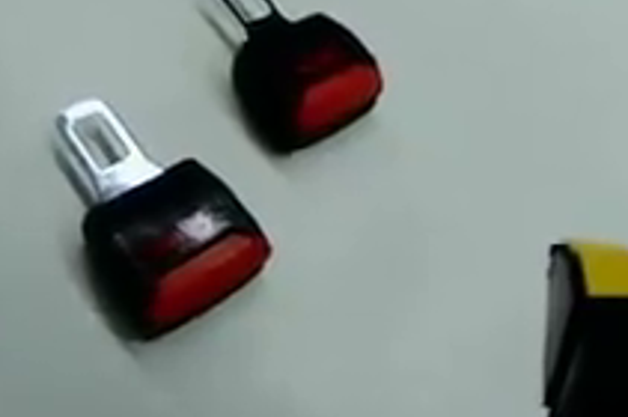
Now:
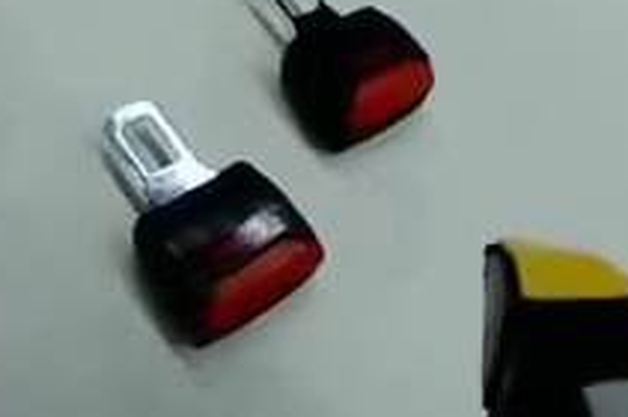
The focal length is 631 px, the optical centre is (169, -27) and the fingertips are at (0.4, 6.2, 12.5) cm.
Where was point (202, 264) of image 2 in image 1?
[149, 258]
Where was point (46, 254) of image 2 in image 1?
out of view
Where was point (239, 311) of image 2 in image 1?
[185, 305]
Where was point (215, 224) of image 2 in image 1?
[163, 219]
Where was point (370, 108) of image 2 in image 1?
[320, 110]
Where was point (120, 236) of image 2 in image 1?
[70, 231]
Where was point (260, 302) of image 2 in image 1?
[207, 297]
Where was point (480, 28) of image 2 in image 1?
[436, 39]
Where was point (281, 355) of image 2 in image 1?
[230, 351]
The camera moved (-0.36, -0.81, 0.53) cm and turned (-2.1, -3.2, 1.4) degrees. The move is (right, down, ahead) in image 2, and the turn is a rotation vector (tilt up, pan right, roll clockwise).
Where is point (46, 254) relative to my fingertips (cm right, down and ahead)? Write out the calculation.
In image 1: out of view, so can't triangulate
Depth by eye ≈ 19.9 cm
Right of the camera ≈ -4.2 cm
Down from the camera ≈ 9.7 cm
Offset = (right, down, depth) - fingertips = (-4.2, 9.7, 19.9) - (0.4, 6.2, 12.5) = (-4.6, 3.5, 7.4) cm
Between the fingers? no
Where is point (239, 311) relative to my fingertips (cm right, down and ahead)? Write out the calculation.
In image 1: (185, 305)
Lens distortion: too large to triangulate
Depth by eye ≈ 17.3 cm
Right of the camera ≈ 2.2 cm
Down from the camera ≈ 10.4 cm
Offset = (right, down, depth) - fingertips = (2.2, 10.4, 17.3) - (0.4, 6.2, 12.5) = (1.8, 4.2, 4.8) cm
Between the fingers? no
